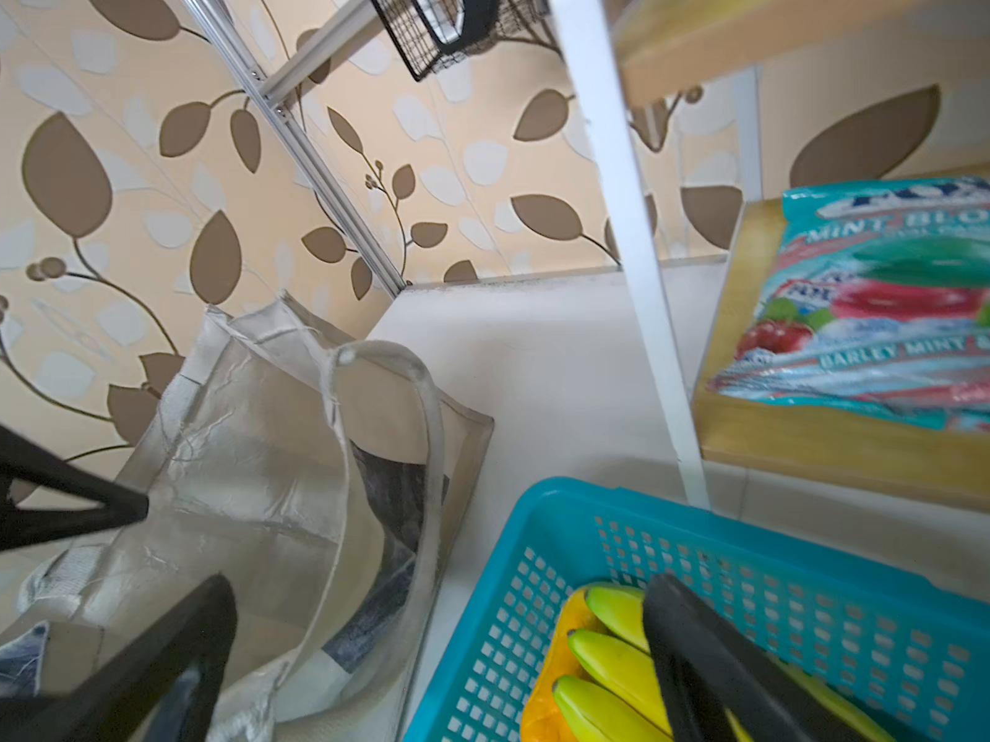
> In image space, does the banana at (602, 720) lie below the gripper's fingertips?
Yes.
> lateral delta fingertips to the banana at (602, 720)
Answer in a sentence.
The left/right gap between the gripper fingers and the banana at (602, 720) measures 3.6 inches right.
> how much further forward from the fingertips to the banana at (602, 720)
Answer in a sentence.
The forward distance from the fingertips along the gripper's axis to the banana at (602, 720) is 2.4 inches.
